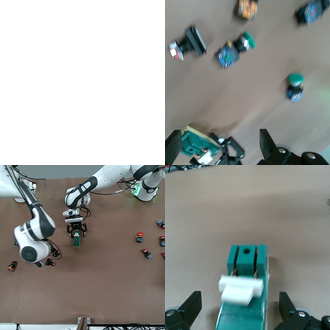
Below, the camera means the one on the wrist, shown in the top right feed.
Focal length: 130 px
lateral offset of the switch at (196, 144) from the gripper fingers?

68 millimetres left.

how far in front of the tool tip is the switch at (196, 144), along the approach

Roughly 145 millimetres.

